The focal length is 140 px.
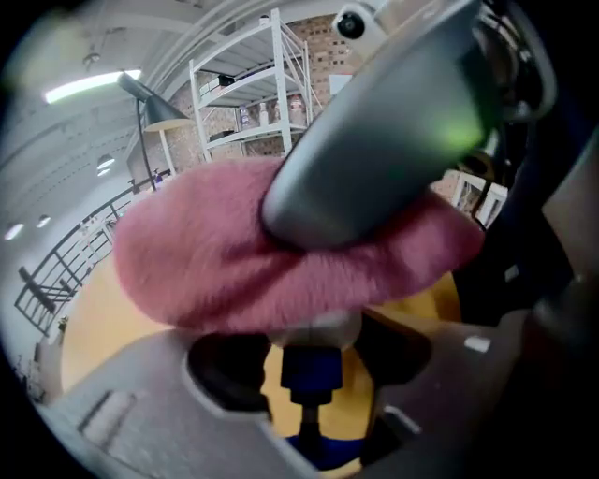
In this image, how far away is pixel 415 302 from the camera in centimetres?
11.8

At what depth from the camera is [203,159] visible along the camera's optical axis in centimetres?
184.5

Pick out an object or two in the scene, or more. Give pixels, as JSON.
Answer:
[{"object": "cloth", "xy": [280, 258]}]

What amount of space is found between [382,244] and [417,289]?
0.103ft

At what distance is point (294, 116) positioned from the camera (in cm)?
106.0

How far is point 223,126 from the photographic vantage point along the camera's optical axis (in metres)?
1.458

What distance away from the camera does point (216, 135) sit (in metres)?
1.018

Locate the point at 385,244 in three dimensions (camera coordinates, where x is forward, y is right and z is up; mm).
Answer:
(59, 36, -3)

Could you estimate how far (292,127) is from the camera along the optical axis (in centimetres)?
93.4

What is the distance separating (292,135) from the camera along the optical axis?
4.322ft

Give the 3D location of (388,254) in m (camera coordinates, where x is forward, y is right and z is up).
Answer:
(0.058, 0.038, -0.008)

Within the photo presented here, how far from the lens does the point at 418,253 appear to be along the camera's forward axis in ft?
0.181
